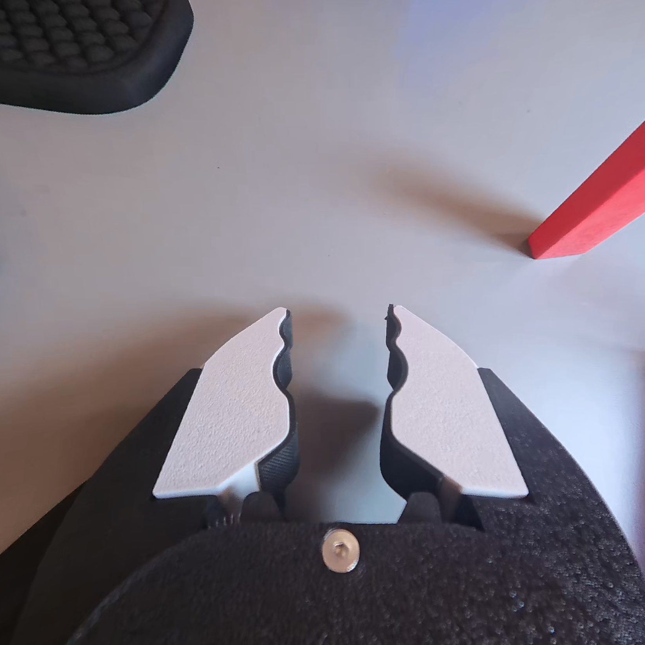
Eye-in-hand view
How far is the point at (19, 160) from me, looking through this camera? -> roughly 21.3 centimetres
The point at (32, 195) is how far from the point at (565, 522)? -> roughly 28.9 centimetres
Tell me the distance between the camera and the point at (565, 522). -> roughly 5.3 centimetres
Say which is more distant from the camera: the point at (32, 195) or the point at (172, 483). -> the point at (32, 195)
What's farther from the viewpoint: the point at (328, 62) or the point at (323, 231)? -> the point at (328, 62)
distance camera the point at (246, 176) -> roughly 19.8 centimetres
